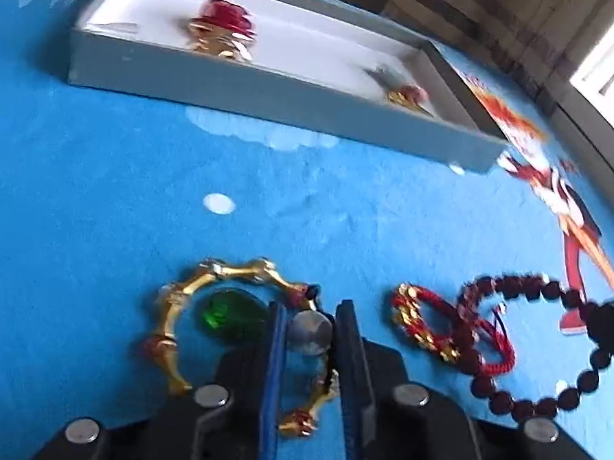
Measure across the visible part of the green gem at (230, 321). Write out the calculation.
Real size ≈ 2.0 cm
Edge pixels: (221, 340), (246, 291)
Size in pixels = √((246 - 221)² + (340 - 291)²) = 55 px
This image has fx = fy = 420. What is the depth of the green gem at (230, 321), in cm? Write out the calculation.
Distance = focal length × real size / size in pixels = 420 × 2.0 / 55 = 15.3 cm
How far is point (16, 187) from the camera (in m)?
0.143
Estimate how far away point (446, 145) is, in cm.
27.6
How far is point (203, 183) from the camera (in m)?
0.187
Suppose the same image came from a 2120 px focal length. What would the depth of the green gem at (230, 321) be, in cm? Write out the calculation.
Distance = focal length × real size / size in pixels = 2120 × 2.0 / 55 = 77.1 cm
